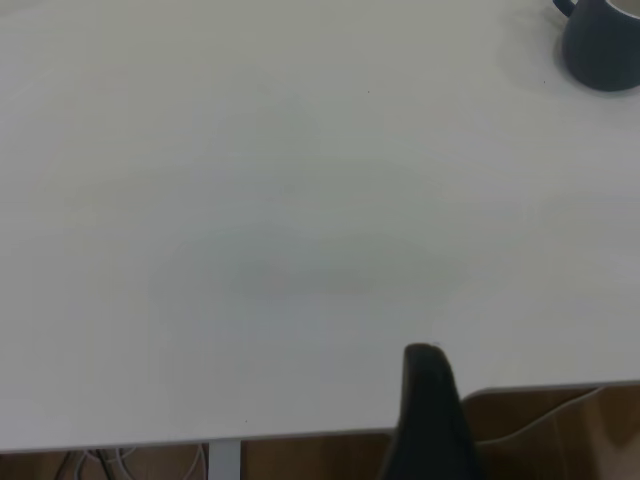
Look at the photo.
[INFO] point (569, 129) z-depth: 55.7 centimetres
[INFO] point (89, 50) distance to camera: 60.8 centimetres
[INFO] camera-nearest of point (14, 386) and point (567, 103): Point (14, 386)
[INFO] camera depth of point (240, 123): 56.8 centimetres
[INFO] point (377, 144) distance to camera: 55.5 centimetres
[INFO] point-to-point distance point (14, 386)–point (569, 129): 50.9 centimetres
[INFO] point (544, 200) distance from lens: 52.7 centimetres
